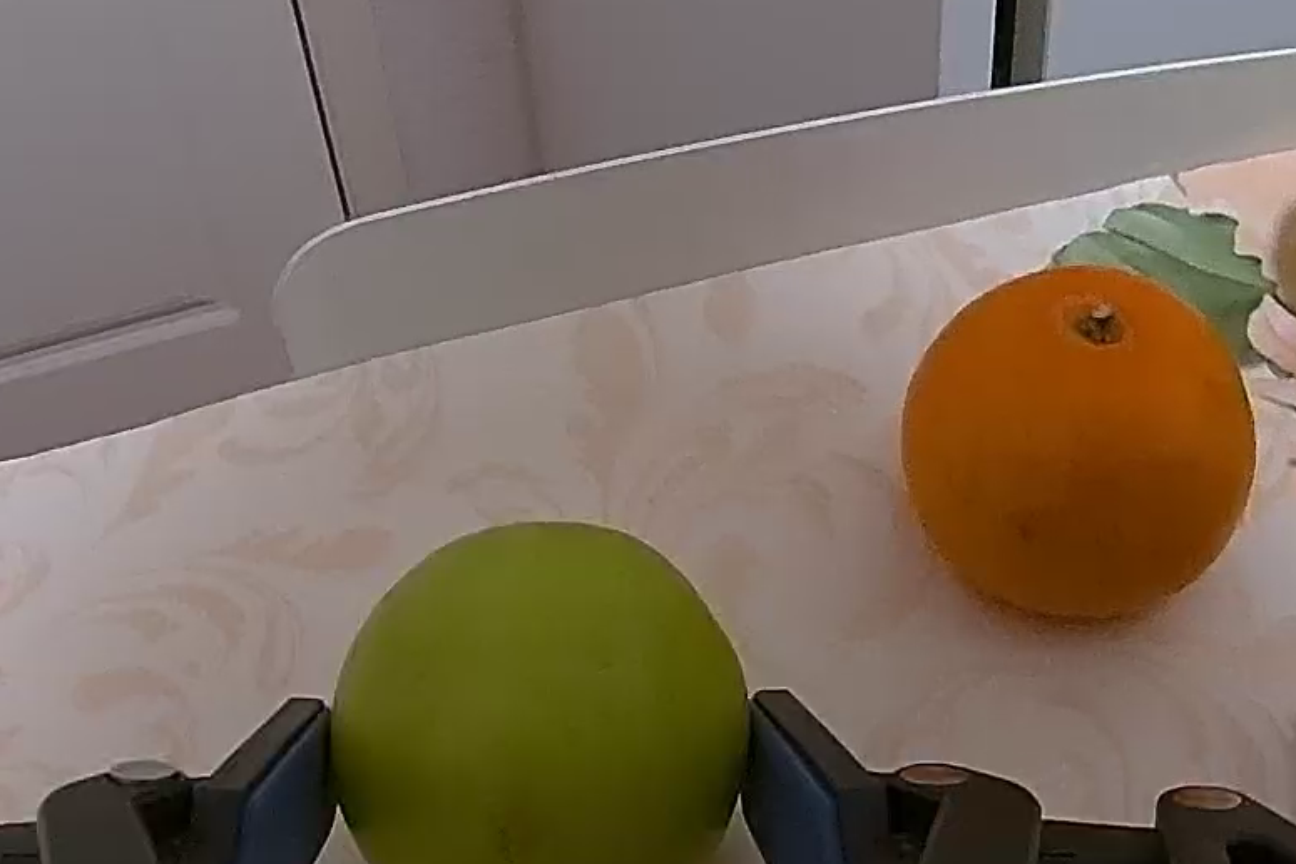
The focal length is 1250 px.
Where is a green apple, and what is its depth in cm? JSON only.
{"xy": [535, 697], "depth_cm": 12.6}
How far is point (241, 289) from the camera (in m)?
1.24
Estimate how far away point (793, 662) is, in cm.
18.9
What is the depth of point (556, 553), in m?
0.14
